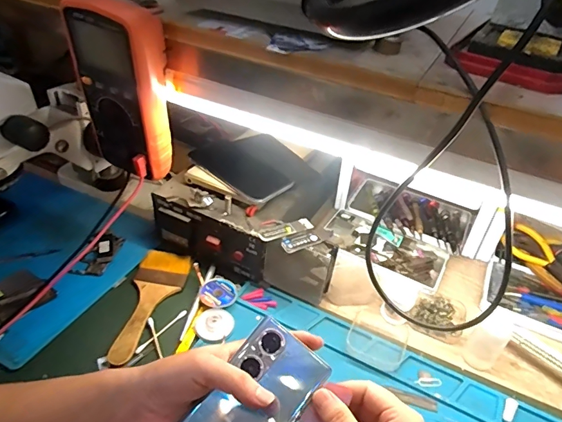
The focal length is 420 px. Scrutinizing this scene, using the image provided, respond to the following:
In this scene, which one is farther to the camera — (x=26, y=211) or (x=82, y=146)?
(x=26, y=211)

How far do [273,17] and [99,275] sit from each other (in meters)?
0.368

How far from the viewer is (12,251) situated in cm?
54.2

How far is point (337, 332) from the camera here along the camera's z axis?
47.8 cm

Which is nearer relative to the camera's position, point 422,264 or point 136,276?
point 136,276

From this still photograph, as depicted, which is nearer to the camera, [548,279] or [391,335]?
[391,335]

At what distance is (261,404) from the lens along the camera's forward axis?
1.058 feet

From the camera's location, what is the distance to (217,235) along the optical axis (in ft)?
1.675

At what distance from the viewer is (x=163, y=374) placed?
326mm

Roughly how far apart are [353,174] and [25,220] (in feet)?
1.537

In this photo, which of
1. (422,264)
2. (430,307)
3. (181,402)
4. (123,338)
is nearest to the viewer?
(181,402)

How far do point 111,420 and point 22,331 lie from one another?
0.195m

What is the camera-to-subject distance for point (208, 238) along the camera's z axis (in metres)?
0.515

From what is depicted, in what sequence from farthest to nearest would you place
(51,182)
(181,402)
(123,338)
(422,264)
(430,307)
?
1. (51,182)
2. (422,264)
3. (430,307)
4. (123,338)
5. (181,402)

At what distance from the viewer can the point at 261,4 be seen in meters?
0.363

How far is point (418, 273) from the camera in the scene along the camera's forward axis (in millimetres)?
571

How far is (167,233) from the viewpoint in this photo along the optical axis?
55.0 cm

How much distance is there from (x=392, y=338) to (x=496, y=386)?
0.380 feet

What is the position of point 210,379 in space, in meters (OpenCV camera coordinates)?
(-0.054, 0.129, 0.321)

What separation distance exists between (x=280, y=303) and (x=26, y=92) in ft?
1.160

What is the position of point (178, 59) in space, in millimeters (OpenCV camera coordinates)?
(-102, -151, 422)

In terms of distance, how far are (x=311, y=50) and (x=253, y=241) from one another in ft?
0.736

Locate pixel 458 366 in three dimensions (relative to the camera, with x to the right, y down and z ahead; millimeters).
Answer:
(197, 172, 458)
